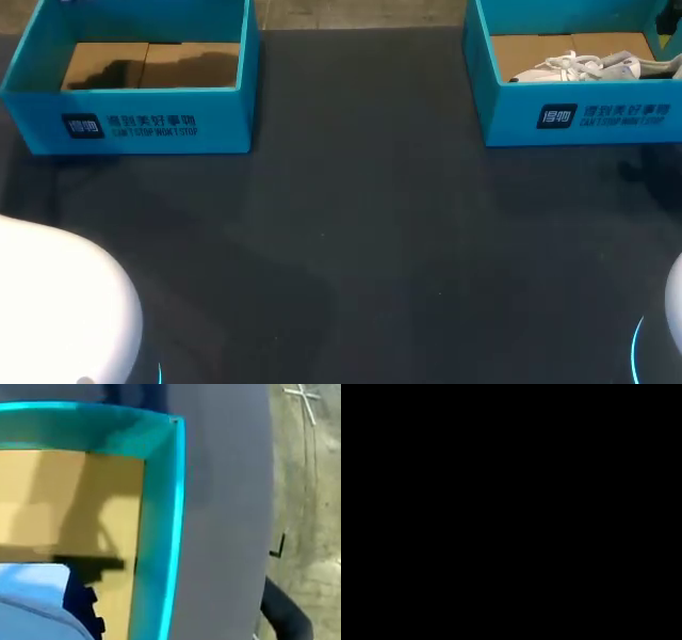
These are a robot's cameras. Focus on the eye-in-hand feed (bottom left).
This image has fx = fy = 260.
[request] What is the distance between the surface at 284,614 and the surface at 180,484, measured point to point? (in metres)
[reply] Around 1.029 metres.
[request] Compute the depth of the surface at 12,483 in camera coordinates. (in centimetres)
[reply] Around 30.5 centimetres.
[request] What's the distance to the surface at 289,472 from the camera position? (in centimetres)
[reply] Around 146.1 centimetres.
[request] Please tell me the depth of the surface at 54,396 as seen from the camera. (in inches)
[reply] Around 13.0 inches.
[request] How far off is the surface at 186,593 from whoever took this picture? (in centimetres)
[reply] Around 38.2 centimetres.
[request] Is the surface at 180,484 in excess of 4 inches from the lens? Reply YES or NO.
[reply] YES.
